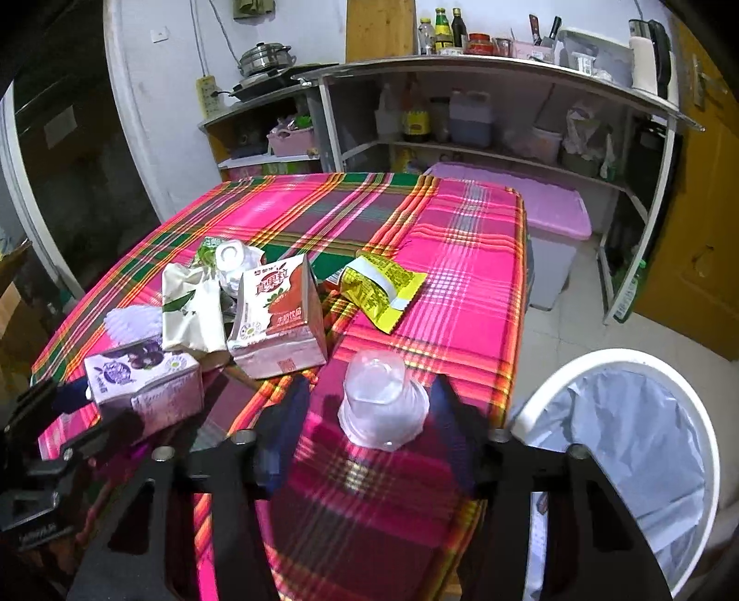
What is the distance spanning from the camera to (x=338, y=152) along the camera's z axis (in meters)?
0.857

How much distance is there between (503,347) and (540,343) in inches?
28.27

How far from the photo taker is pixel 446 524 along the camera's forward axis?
0.097 m

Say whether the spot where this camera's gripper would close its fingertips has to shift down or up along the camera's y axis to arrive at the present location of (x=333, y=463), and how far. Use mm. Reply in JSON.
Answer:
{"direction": "down", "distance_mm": 39}

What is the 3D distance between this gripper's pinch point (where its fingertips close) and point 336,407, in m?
0.030

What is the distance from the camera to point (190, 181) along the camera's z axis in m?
1.077

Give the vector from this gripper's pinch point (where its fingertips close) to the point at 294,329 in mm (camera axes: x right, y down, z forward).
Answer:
(-39, -27, 15)

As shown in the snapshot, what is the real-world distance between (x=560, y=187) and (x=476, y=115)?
376 millimetres

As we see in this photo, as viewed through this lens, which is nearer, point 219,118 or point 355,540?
point 355,540

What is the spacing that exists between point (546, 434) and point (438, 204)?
0.272 m

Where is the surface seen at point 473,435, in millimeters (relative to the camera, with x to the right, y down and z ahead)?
(32, 37, 76)

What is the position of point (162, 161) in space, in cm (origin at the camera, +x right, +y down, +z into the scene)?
(-94.3, -68.7, 91.3)

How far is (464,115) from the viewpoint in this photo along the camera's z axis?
0.781 meters

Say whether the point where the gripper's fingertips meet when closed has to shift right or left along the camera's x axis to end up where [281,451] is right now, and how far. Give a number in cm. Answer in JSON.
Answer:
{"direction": "left", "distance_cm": 2.8}

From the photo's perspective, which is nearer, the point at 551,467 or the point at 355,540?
the point at 551,467

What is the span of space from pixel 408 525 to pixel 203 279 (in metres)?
0.209

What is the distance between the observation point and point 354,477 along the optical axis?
4.70 inches

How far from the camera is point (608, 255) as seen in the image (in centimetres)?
82.9

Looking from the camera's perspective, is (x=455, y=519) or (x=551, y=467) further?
(x=455, y=519)

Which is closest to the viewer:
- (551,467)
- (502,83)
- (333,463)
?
(551,467)

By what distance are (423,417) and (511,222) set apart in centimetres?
22.3

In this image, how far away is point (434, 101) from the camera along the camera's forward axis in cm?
82.4

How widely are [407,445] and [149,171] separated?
1.459 m

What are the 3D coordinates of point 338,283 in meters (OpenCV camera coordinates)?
(-0.020, -0.018, 0.191)

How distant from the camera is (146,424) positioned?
11.3cm

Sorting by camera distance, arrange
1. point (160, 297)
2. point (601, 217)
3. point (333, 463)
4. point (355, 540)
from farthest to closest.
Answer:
point (601, 217) > point (160, 297) > point (333, 463) > point (355, 540)

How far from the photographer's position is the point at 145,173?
0.909 meters
